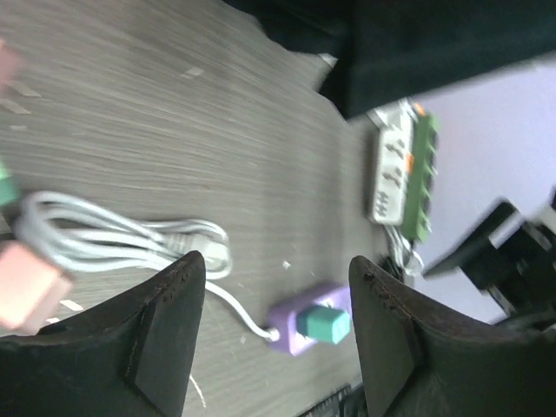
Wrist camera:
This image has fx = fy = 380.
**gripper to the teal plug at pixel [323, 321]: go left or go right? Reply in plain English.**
Relative to the gripper, the teal plug at pixel [323, 321] is on the right.

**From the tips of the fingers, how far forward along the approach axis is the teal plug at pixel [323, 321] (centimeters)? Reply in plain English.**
The gripper's remaining advance to be level with the teal plug at pixel [323, 321] is 8.3 centimeters.

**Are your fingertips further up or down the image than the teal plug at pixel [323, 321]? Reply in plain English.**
The fingertips are further up in the image.

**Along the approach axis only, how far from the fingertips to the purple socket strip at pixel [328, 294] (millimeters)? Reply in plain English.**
The forward offset of the purple socket strip at pixel [328, 294] from the gripper's fingertips along the gripper's pointing direction is 144 millimeters.

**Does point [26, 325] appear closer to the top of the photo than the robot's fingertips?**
No.

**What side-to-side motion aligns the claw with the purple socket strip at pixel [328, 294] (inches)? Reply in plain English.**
The left-right offset of the purple socket strip at pixel [328, 294] with respect to the end effector is 2.5 inches right.

